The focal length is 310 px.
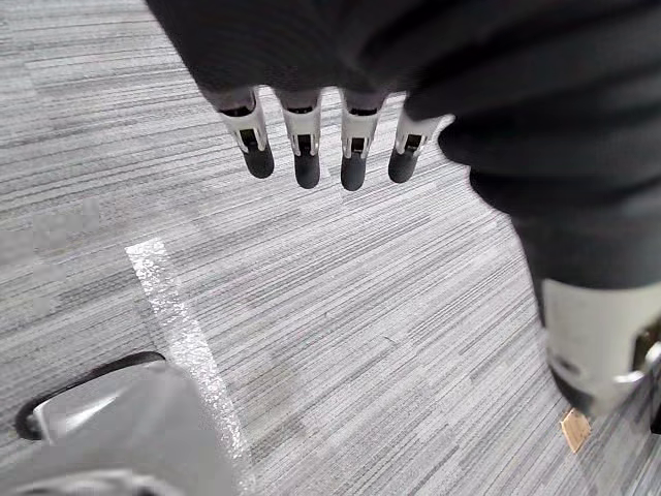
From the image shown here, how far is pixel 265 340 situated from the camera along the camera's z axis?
0.541 metres

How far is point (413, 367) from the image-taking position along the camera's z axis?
658 millimetres

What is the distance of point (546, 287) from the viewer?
0.304 feet

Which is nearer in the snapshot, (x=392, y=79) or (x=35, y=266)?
(x=392, y=79)

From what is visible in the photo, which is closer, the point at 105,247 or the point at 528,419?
the point at 105,247

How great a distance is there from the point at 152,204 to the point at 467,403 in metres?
0.747

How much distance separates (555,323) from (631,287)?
29 millimetres

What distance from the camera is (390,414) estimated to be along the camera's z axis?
2.037 feet

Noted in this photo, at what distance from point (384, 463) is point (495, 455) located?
1.001 ft

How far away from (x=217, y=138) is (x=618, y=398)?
60.1cm

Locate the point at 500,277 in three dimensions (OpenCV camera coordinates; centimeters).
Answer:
(41.7, 5.1, 80.9)

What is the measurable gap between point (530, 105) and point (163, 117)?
0.604 m

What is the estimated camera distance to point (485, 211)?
2.692 ft

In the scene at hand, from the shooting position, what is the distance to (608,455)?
958 mm

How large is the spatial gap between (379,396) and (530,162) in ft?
2.048

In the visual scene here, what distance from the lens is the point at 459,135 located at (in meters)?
0.078

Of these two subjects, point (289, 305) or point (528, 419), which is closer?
point (289, 305)

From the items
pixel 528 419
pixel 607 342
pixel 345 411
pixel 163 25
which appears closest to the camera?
pixel 163 25

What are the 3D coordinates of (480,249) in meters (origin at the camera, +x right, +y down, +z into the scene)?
(0.359, -0.021, 0.793)

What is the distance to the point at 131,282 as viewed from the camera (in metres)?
0.475

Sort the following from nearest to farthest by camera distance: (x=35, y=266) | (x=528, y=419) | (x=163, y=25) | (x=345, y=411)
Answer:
(x=163, y=25) < (x=35, y=266) < (x=345, y=411) < (x=528, y=419)

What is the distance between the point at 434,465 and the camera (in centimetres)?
64.8

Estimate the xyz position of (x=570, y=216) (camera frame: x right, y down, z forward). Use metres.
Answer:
(0.059, -0.010, 0.080)
